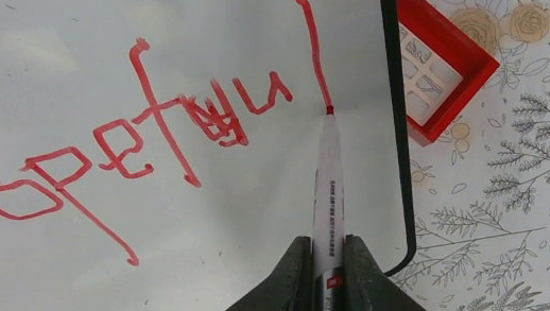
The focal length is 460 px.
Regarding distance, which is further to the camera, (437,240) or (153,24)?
(437,240)

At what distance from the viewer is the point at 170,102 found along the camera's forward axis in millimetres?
173

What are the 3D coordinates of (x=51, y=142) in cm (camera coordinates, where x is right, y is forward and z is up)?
(-8.1, 17.9, 0.4)

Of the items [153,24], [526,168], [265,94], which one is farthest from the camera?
[526,168]

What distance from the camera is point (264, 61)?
0.166m

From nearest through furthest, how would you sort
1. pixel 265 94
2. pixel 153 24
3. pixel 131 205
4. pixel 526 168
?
1. pixel 153 24
2. pixel 265 94
3. pixel 131 205
4. pixel 526 168

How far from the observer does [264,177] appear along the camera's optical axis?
0.203m

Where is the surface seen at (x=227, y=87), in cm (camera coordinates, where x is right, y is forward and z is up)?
(-1.6, 17.1, 2.4)

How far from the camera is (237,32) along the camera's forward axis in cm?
15.8

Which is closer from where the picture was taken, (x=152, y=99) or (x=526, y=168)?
(x=152, y=99)

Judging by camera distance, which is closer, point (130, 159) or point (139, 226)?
point (130, 159)

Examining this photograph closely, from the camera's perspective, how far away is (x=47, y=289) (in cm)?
23.5

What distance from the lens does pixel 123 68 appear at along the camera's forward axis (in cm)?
16.2

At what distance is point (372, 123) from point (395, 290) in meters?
0.105

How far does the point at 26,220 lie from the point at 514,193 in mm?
282

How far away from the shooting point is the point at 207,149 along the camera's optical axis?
0.620 feet

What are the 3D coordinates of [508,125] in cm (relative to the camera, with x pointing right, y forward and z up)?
(15.9, 29.9, 2.1)

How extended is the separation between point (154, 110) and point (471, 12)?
0.776 feet

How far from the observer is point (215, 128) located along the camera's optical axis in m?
0.183

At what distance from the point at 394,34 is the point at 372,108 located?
0.032 meters

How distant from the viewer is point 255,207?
0.706 feet

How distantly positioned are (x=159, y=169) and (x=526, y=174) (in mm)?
240

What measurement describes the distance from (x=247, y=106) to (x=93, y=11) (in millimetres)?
58
